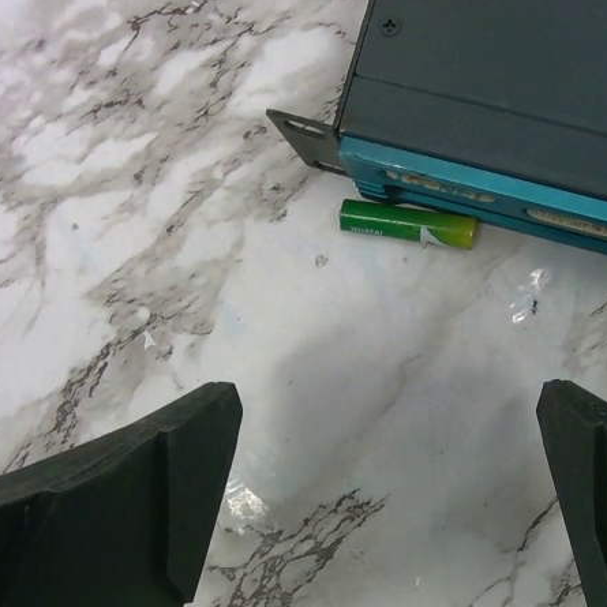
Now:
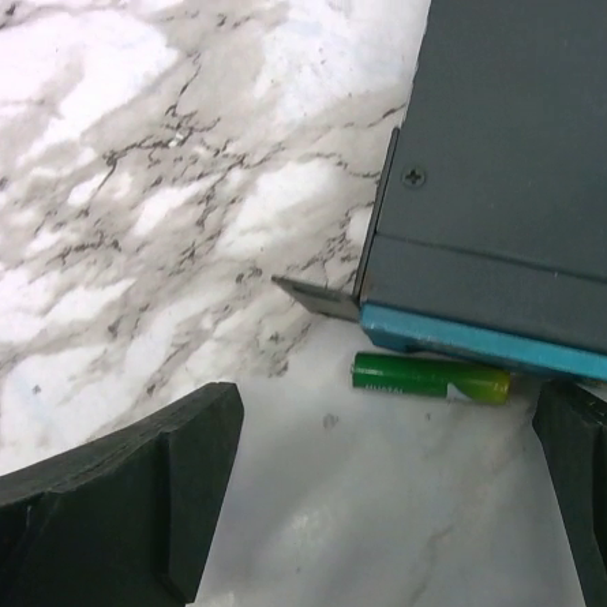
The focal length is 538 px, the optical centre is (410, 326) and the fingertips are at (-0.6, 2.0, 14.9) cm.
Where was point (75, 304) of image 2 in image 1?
[106, 154]
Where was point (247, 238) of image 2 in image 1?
[254, 99]
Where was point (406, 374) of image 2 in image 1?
[386, 219]
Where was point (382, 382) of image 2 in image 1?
[365, 225]
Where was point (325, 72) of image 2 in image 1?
out of view
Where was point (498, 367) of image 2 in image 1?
[465, 211]
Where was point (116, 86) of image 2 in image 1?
out of view
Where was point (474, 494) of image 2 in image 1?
[441, 328]
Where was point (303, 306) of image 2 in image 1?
[300, 157]
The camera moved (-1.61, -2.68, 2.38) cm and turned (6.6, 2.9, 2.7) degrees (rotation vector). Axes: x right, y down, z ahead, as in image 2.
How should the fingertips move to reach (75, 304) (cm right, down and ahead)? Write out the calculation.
Same point in image 1: (106, 154)
Lens distortion: small
With the camera's turn undone = (106, 154) rotated by (-6.6, -2.9, -2.7) degrees = (72, 231)
Shift in y = 231 - 304 = -73 px
Pixels from centre = 231 - 326 = -95 px
Depth = (focal length · move down - pixels from centre · move ahead) / shift = (538 · (-2.68) - (-95) · 2.38) / (-73) = (-1441.84 - (-226.1)) / (-73) = -1215.74 / (-73) = 16.7 cm
Right of the camera ≈ -10.6 cm
Down from the camera ≈ -0.7 cm
Offset = (right, down, depth) - fingertips = (-10.6, -0.7, 16.7) - (-0.6, 2.0, 14.9) = (-10.0, -2.7, 1.8) cm
Is that point where the fingertips would close? no
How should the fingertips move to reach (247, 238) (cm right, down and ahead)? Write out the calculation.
Same point in image 1: (254, 99)
Lens distortion: small
With the camera's turn undone = (254, 99) rotated by (-6.6, -2.9, -2.7) degrees = (222, 174)
Shift in y = 174 - 238 = -64 px
Pixels from centre = 174 - 326 = -152 px
Depth = (focal length · move down - pixels from centre · move ahead) / shift = (538 · (-2.68) - (-152) · 2.38) / (-64) = (-1441.84 - (-361.76)) / (-64) = -1080.08 / (-64) = 16.9 cm
Right of the camera = (x - centre x) · depth / focal length = (247 - 410) · 16.9 / 538 = -5.1 cm
Down from the camera = (y - centre y) · depth / focal length = (238 - 326) · 16.9 / 538 = -2.8 cm
Offset = (right, down, depth) - fingertips = (-5.1, -2.8, 16.9) - (-0.6, 2.0, 14.9) = (-4.5, -4.8, 2.0) cm
Is that point where the fingertips would close? no
